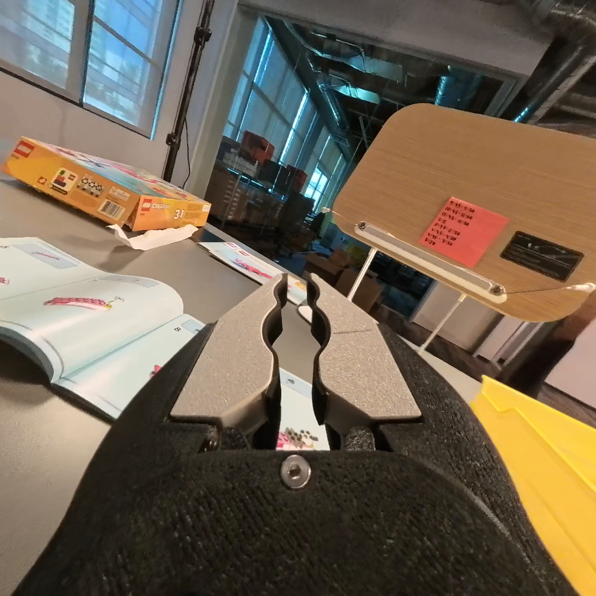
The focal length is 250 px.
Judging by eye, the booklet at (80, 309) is 18 centimetres from the camera.
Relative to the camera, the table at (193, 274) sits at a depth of 37 centimetres.
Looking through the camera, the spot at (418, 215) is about 37 centimetres away.
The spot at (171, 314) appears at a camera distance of 25 centimetres.
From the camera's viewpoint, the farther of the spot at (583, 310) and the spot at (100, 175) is the spot at (583, 310).
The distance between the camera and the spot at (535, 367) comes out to 219 centimetres.
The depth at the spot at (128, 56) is 247 centimetres.
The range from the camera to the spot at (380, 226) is 39 centimetres.
